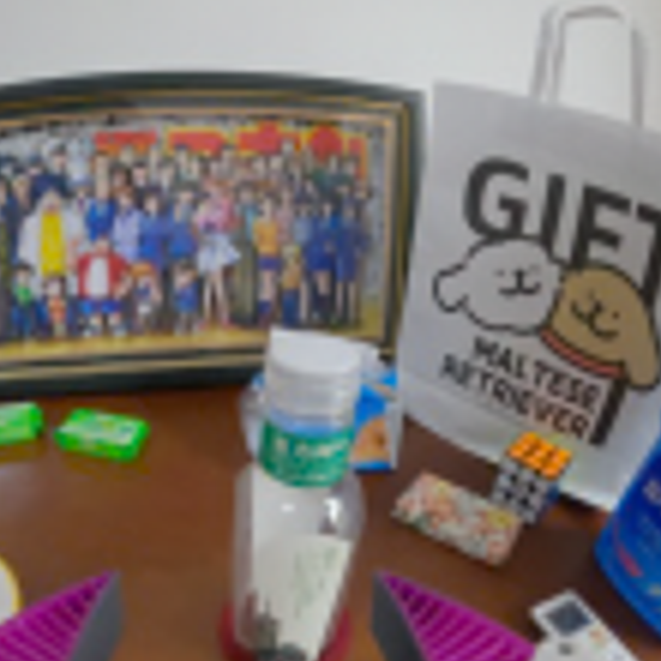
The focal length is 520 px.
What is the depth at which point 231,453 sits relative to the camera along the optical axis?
1.551 feet

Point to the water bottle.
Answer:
(303, 495)

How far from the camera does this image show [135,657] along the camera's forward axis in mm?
262

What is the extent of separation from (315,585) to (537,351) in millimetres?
318

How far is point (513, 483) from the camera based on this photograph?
42.5 cm

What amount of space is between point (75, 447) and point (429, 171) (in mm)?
421

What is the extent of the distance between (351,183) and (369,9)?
0.794ft

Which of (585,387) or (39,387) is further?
(39,387)

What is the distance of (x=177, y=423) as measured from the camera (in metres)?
0.508

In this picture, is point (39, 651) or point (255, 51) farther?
point (255, 51)

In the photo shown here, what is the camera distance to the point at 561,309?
429 mm

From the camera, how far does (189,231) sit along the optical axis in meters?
0.537

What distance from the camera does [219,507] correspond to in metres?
0.404

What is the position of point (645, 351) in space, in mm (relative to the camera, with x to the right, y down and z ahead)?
(271, 10, 386)

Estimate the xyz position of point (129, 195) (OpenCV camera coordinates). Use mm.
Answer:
(-204, -145, 507)

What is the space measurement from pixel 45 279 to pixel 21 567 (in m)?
0.306

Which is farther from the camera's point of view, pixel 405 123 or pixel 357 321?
pixel 357 321

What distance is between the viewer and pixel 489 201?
1.479 ft
